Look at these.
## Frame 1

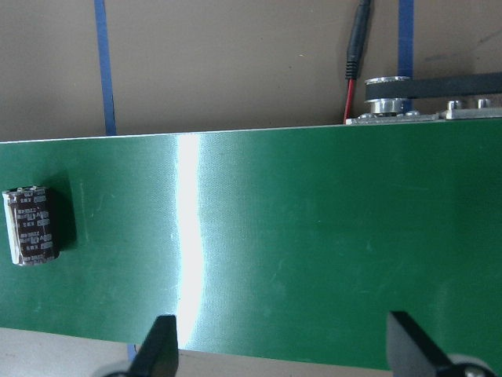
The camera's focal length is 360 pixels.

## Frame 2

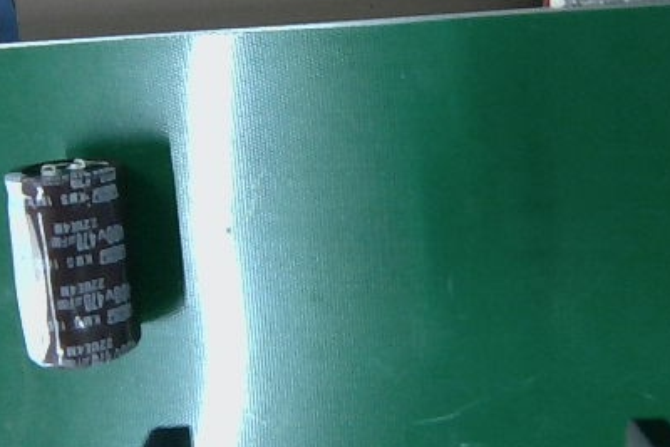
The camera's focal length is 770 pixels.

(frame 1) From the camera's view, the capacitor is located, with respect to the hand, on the left.
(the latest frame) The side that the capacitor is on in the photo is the left.
